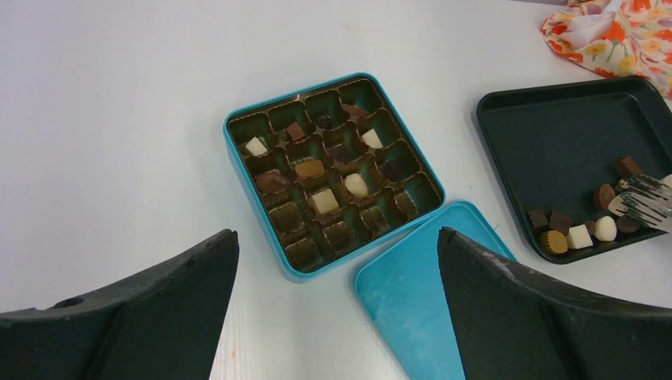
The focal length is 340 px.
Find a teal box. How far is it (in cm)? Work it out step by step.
Pixel: (311, 126)
Edges: (296, 91), (372, 248)
Size in the image = sqrt((372 - 296)^2 + (248 - 91)^2) = 174 px
Real size ≈ 18.2 cm
Distance = focal length * real size / size in the image = 340 * 18.2 / 174 = 35.6 cm
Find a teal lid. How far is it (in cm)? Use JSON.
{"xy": [398, 281], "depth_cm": 37.3}
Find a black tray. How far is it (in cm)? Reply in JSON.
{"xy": [559, 130], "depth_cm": 50.0}
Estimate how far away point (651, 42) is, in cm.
59.5
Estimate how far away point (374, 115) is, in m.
0.391
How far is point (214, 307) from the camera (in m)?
0.118
